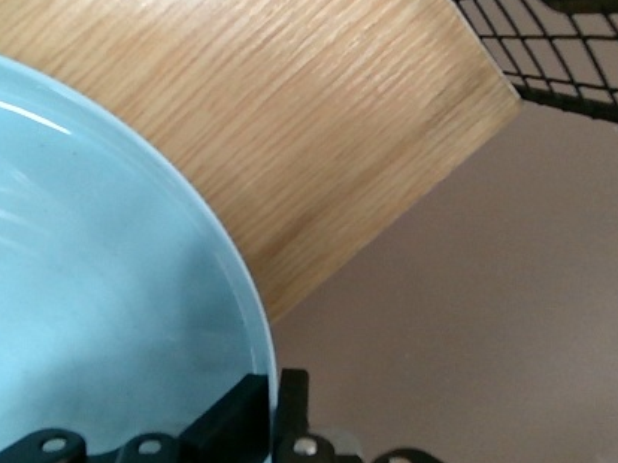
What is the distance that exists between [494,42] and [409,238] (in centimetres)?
12.3

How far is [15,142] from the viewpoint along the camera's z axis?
14.7 centimetres

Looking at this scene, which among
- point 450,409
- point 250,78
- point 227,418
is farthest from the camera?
point 450,409

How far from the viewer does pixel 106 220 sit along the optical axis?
15.5 cm

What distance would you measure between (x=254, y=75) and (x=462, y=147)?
0.064 m

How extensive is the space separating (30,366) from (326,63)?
0.393 ft

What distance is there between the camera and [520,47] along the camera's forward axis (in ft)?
1.053

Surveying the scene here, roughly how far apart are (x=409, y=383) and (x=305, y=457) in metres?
0.282

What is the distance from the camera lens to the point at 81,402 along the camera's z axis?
17.1 cm

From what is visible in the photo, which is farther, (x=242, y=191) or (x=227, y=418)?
(x=242, y=191)

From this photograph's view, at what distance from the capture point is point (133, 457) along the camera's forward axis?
0.108 metres

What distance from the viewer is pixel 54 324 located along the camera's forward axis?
16.4 centimetres

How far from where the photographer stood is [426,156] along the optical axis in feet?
0.550

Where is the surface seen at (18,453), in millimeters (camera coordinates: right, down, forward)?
(-52, 40, 106)

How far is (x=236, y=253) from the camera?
147 millimetres

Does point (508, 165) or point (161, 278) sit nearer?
point (161, 278)

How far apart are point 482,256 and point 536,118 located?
0.292 feet

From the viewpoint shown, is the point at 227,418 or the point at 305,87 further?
the point at 305,87

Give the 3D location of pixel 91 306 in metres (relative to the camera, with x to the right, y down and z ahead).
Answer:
(-0.061, 0.021, 0.163)

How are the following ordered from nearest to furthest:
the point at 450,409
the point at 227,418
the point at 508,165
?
the point at 227,418 → the point at 508,165 → the point at 450,409

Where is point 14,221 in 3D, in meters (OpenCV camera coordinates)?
(-0.079, -0.003, 0.154)

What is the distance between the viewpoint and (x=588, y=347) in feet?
1.291

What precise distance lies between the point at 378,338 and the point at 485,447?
0.122 metres
